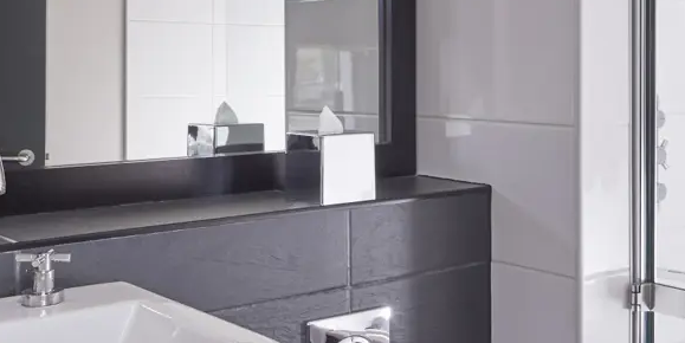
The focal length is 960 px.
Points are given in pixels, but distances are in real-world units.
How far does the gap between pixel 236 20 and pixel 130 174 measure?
36cm

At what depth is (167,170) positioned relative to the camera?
1.87 meters

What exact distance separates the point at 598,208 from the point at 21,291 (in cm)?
100

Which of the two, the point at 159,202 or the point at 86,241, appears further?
the point at 159,202

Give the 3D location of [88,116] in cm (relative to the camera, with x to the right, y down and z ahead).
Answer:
(-44, -10, 178)

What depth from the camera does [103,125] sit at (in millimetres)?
1797

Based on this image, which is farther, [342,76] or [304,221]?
[342,76]

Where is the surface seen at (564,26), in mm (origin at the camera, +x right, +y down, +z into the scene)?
(421, -274, 1775)

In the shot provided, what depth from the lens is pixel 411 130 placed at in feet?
7.04

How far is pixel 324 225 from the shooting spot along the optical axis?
5.69ft

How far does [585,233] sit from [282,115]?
0.67 meters

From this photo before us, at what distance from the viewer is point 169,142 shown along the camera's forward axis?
6.13 ft

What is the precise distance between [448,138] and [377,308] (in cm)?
45

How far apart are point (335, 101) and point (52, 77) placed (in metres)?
0.60

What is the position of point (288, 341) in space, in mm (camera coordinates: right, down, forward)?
(-89, 293, 1701)

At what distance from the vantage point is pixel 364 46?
6.92ft

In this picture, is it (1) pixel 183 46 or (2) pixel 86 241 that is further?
(1) pixel 183 46

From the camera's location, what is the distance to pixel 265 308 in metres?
1.67

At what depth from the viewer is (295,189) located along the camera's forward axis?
6.51 feet

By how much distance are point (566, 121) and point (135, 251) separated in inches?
31.6

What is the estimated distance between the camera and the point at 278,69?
201 cm
